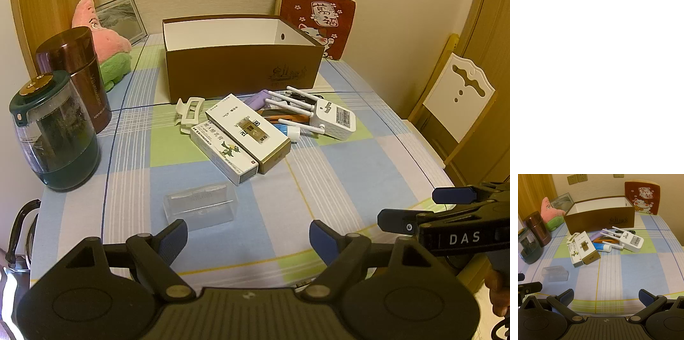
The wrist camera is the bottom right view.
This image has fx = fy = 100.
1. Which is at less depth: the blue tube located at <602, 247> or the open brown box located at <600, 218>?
blue tube
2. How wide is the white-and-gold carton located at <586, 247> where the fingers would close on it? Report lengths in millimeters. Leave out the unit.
57
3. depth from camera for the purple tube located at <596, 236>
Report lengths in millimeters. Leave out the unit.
432
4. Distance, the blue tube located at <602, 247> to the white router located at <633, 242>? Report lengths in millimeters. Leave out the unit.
114
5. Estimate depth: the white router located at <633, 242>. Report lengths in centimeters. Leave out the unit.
34.4
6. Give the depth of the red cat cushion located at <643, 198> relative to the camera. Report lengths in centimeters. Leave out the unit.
49.7
